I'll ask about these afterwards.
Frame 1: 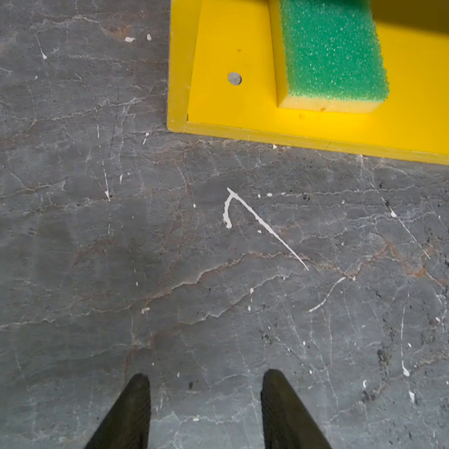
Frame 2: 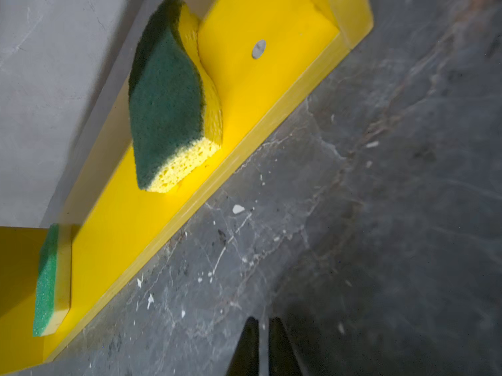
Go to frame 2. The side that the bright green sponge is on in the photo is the left.
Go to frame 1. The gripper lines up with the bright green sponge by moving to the right.
